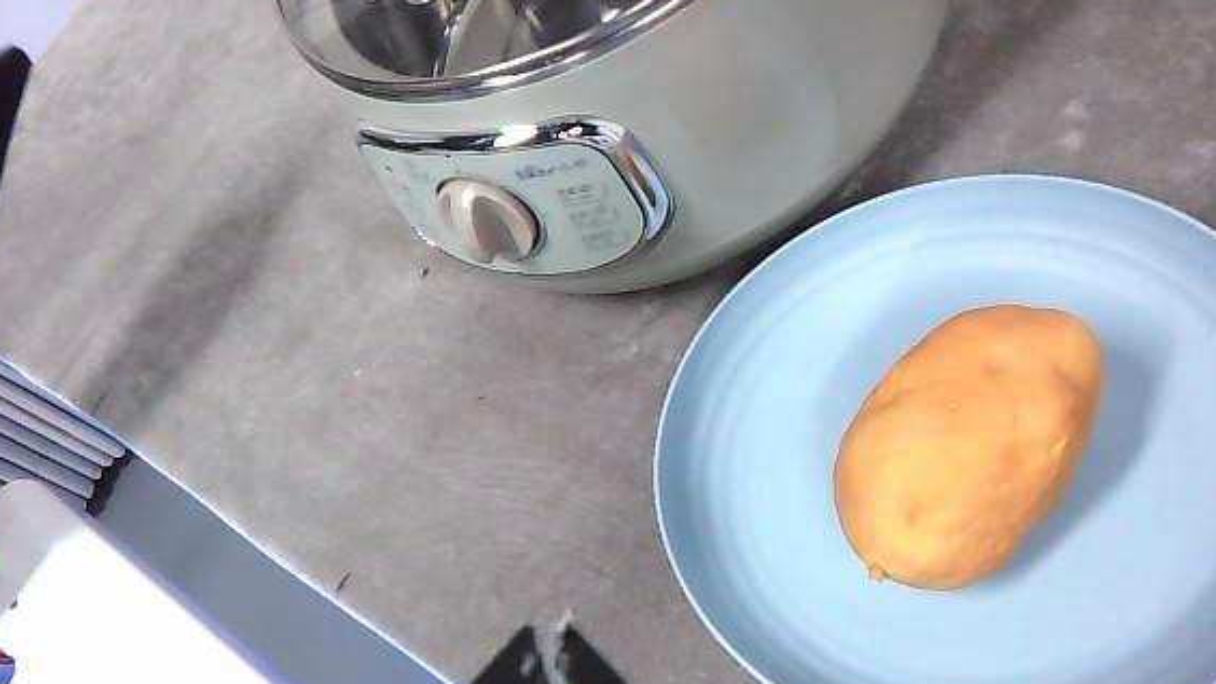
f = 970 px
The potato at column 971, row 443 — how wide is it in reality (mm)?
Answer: 60 millimetres.
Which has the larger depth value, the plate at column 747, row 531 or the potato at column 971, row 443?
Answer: The plate.
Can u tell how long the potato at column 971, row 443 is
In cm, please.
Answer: 9.4 centimetres.
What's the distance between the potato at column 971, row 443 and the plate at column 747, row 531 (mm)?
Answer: 94 millimetres.
